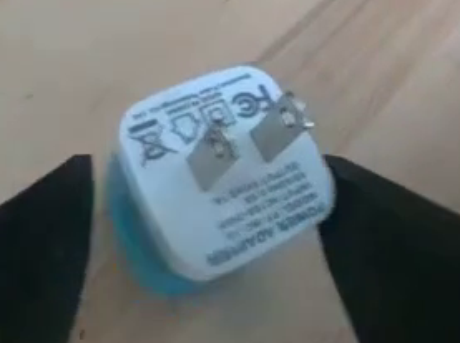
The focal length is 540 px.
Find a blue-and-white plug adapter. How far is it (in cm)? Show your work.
Location: (220, 179)
Edge pixels: (168, 87), (254, 259)
Size in the image = √((254 − 168)² + (259 − 87)²) = 192 px
Real size ≈ 3.3 cm
Distance = focal length × real size / size in the image = 540 × 3.3 / 192 = 9.3 cm
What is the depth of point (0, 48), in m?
0.138
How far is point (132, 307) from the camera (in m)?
0.116
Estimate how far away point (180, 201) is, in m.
0.091
